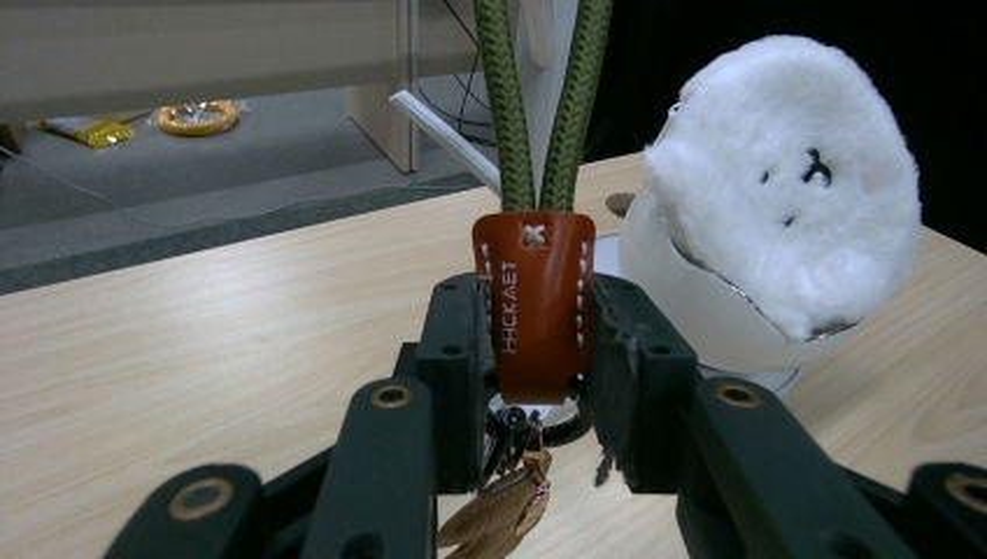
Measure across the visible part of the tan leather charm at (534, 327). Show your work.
True size ≈ 3.8 cm
Endpoints: (534, 213), (534, 401)
Apparent size = 401 - 213 = 188 px
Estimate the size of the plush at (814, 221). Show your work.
True size ≈ 14.6 cm
Endpoints: (705, 69), (876, 308)
Apparent size = sqrt((876 - 705)^2 + (308 - 69)^2) = 294 px
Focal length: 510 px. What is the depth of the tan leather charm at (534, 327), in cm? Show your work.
Depth = focal length * true size / apparent size = 510 * 3.8 / 188 = 10.3 cm
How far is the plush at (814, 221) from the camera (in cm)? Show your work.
Depth = focal length * true size / apparent size = 510 * 14.6 / 294 = 25.3 cm
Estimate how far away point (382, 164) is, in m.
1.778
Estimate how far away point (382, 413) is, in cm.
6.7
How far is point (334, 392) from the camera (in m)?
0.277
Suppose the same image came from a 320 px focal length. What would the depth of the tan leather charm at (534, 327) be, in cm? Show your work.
Depth = focal length * true size / apparent size = 320 * 3.8 / 188 = 6.5 cm
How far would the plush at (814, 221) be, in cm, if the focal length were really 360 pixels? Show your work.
Depth = focal length * true size / apparent size = 360 * 14.6 / 294 = 17.9 cm
